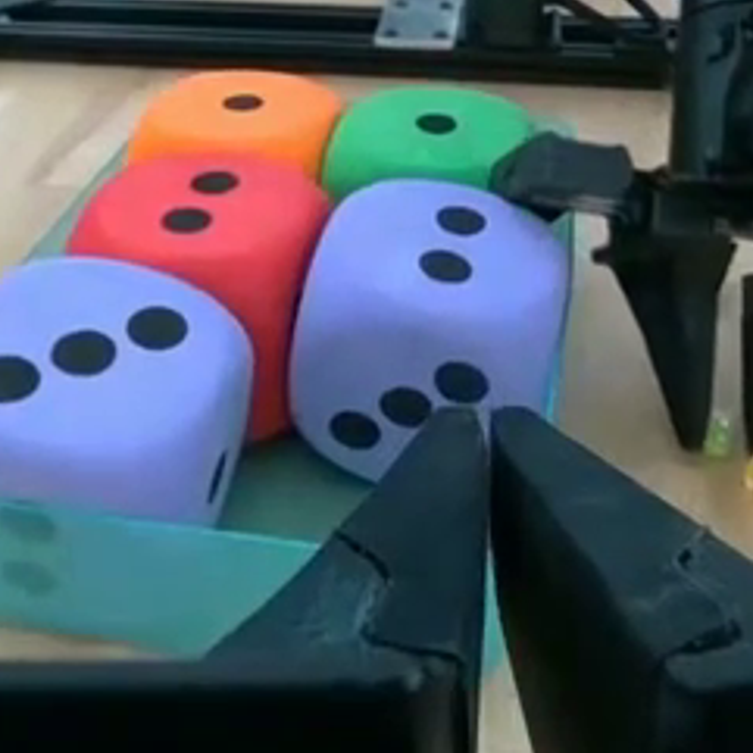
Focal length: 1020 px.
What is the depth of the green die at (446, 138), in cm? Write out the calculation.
Actual span ≈ 7.9 cm
Edges: (330, 146), (532, 133)
Span in pixels = sqrt((532 - 330)^2 + (146 - 133)^2) = 202 px
Depth = focal length * actual span / span in pixels = 1020 * 7.9 / 202 = 39.9 cm
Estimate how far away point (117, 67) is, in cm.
65.6
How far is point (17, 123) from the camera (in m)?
0.59
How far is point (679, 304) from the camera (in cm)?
34.4
